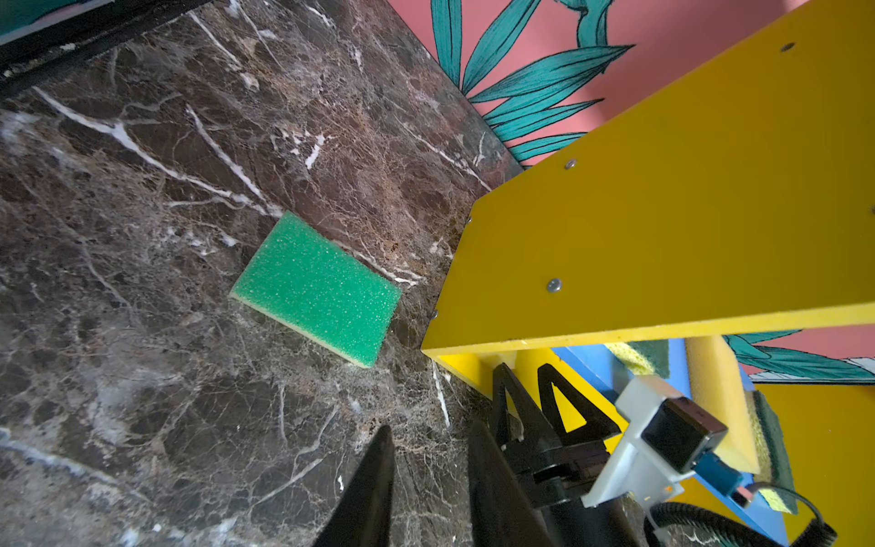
Question: In a mirrored copy of this image, which would be further left, the green sponge at pixel (302, 281) or the yellow sponge at pixel (715, 374)?
Answer: The yellow sponge.

Question: If you scanned the image starting at its left edge, which would you reach last, the green sponge at pixel (302, 281) or the yellow sponge at pixel (715, 374)?
Answer: The yellow sponge.

